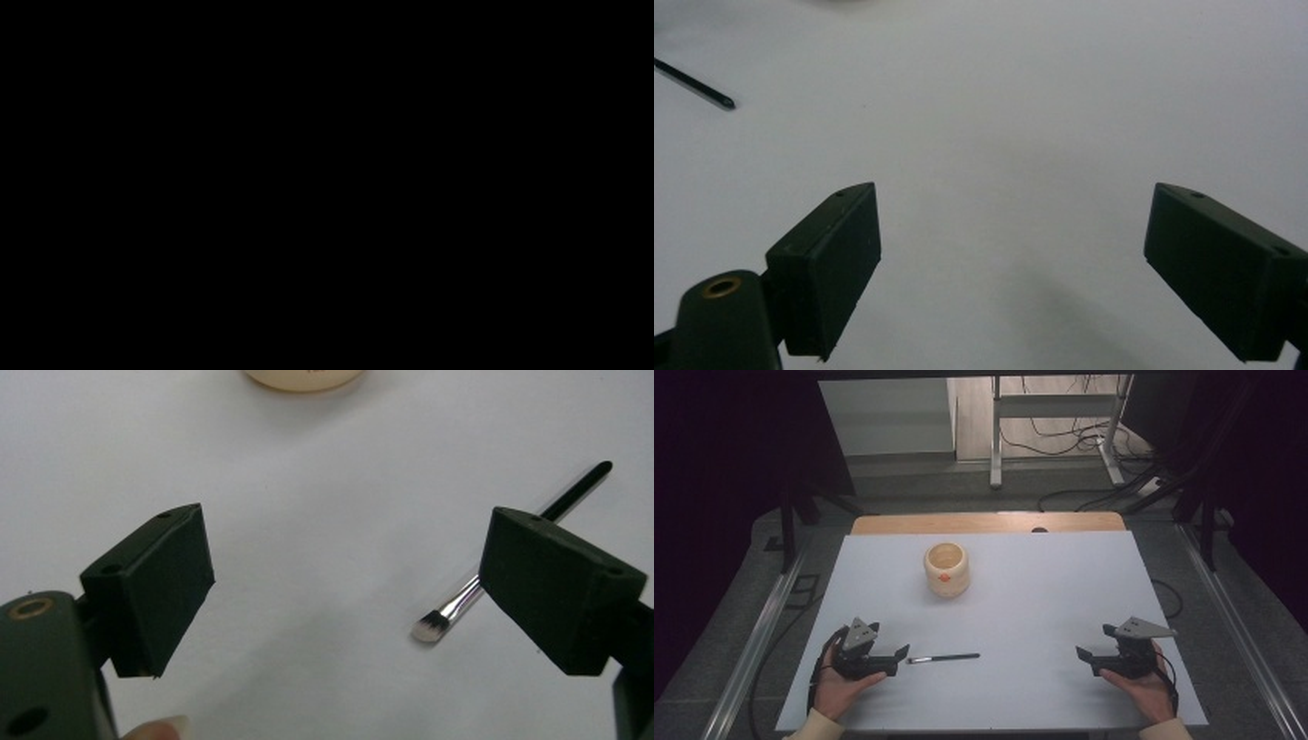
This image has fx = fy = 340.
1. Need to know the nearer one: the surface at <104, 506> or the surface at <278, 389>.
That would be the surface at <104, 506>.
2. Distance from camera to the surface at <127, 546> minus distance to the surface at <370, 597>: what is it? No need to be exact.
-7 centimetres, approximately.
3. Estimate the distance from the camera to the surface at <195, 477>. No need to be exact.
Depth: 19 centimetres.
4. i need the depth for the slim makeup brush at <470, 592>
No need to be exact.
Estimated at 15 centimetres.
